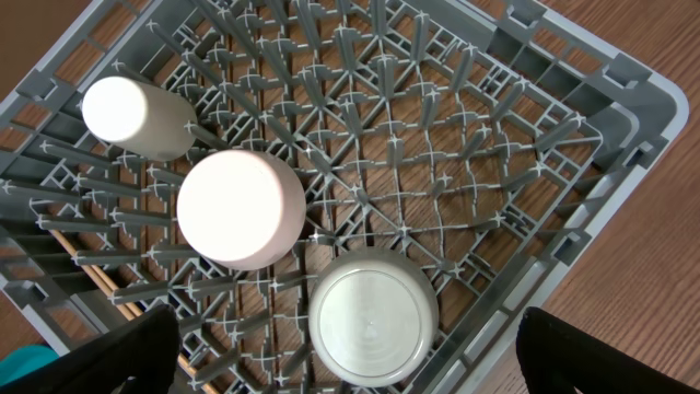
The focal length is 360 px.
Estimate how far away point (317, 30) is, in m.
0.381
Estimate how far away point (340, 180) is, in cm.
38.4
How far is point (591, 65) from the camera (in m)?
0.311
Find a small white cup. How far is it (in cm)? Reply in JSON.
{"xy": [137, 115], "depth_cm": 30.3}
